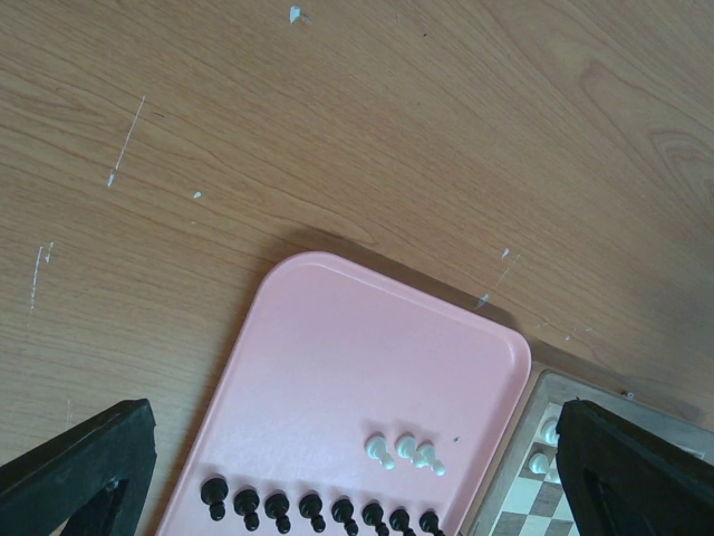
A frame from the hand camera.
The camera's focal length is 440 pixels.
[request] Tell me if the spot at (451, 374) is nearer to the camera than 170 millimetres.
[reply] No
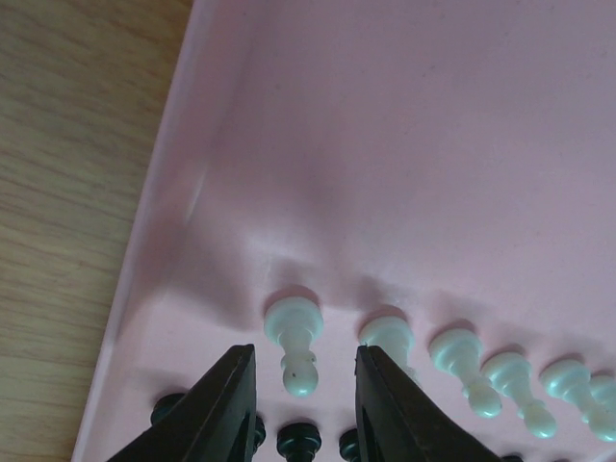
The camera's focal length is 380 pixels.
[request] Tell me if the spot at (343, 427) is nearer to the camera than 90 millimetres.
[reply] No
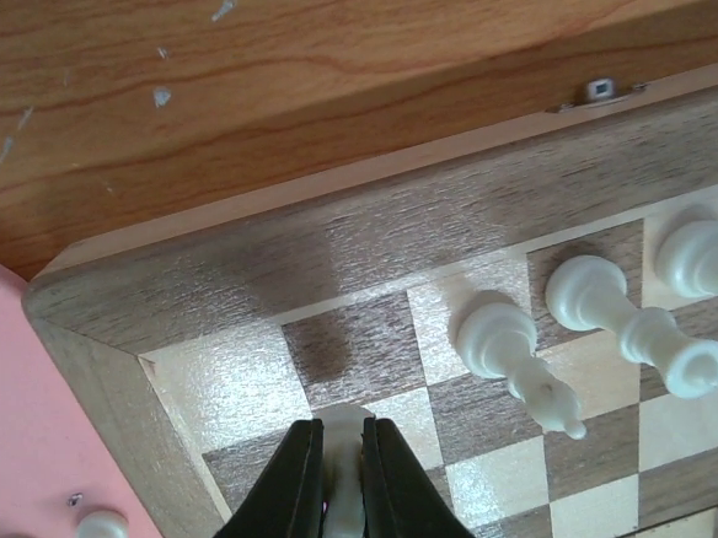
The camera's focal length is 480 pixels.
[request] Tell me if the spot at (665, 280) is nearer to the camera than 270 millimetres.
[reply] Yes
